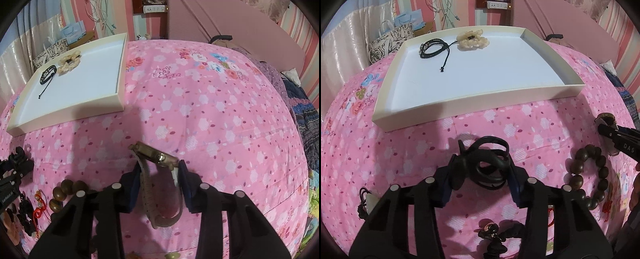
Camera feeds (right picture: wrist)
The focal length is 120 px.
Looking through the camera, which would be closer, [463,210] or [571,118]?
[463,210]

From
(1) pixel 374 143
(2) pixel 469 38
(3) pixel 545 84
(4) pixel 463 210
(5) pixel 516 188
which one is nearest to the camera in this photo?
(5) pixel 516 188

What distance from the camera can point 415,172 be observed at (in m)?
0.114

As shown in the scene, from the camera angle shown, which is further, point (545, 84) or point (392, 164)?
point (545, 84)

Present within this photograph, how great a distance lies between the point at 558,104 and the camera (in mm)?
162

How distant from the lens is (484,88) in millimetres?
168

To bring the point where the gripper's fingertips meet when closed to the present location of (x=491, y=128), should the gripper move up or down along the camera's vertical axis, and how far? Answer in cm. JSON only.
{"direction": "up", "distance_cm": 3.3}

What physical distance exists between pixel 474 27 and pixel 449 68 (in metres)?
0.153

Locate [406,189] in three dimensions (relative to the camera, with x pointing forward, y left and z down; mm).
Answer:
(68, 52, 44)

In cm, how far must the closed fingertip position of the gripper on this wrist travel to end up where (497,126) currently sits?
4.2

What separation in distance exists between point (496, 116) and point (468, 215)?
116mm

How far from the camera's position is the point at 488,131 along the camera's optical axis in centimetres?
13.9

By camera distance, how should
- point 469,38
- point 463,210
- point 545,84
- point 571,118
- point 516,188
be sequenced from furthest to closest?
point 469,38, point 545,84, point 571,118, point 463,210, point 516,188

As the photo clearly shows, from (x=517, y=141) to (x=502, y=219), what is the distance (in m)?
0.086

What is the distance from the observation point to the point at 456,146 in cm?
12.9

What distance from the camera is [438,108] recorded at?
124 millimetres

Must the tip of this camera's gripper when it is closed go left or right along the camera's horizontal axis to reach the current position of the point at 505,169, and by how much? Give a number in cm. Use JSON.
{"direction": "right", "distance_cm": 2.0}

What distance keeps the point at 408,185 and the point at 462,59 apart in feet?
0.710

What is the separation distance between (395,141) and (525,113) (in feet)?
0.563

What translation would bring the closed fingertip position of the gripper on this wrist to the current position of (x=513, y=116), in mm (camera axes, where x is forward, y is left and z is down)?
(19, -41, -48)

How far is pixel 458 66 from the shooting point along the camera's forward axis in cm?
19.0

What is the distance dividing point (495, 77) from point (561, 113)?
4.56 inches

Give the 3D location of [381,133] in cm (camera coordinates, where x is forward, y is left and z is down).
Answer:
(13.1, 13.9, 0.9)

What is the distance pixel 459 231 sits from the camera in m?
0.087

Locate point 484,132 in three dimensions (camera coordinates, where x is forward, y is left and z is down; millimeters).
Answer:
(138, -4, 6)

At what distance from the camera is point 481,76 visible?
0.179 m

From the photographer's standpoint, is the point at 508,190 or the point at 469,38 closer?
the point at 508,190
